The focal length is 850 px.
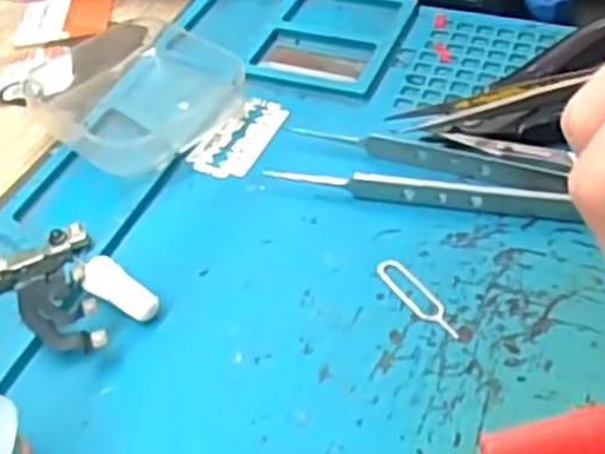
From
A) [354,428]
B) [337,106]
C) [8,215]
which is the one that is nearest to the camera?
[354,428]

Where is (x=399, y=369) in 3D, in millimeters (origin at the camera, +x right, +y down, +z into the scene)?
(25, 37, 218)

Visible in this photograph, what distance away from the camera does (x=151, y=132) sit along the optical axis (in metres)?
0.29

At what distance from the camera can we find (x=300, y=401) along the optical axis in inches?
8.37

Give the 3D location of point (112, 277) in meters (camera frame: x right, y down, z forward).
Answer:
(-0.053, 0.014, 0.237)

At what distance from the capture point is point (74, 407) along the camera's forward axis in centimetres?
21.2

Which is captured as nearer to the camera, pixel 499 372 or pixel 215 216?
pixel 499 372

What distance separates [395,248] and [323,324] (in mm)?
36

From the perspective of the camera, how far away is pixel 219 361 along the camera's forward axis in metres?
0.22

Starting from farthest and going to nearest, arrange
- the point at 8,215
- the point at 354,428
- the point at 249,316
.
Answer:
the point at 8,215 > the point at 249,316 > the point at 354,428

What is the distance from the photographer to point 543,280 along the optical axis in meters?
0.24

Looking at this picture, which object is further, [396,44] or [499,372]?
[396,44]

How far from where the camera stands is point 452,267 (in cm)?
24.3

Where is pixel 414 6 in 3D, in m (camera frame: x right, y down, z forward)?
(0.045, -0.088, 0.338)

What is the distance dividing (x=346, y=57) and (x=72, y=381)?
16.7 centimetres

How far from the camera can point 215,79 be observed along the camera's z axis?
1.006ft

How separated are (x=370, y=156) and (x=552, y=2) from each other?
0.11 meters

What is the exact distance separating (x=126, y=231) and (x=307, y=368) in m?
0.08

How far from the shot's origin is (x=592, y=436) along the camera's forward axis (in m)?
0.14

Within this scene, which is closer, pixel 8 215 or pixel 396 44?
pixel 8 215

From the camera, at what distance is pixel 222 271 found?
0.806ft

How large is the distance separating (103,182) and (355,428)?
0.12 m
